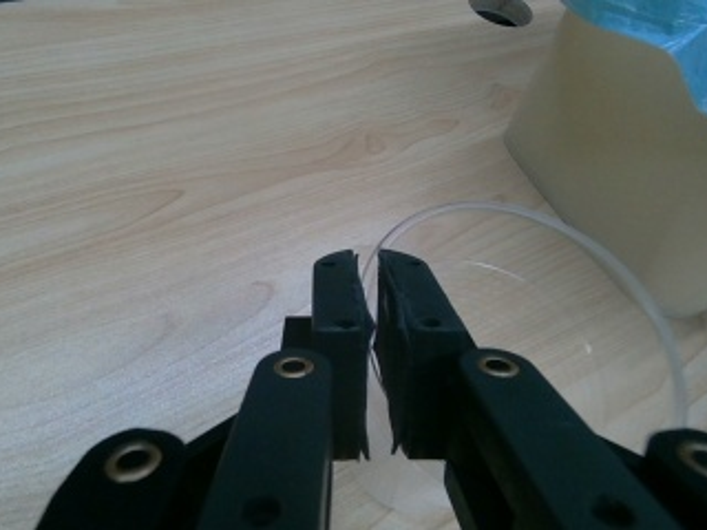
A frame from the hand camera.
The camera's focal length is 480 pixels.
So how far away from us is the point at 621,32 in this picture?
15.8cm
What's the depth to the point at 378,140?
26.5cm
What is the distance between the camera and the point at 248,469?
5.2cm
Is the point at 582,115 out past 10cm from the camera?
yes
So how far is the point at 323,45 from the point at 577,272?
20.2cm
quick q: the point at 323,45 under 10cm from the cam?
no
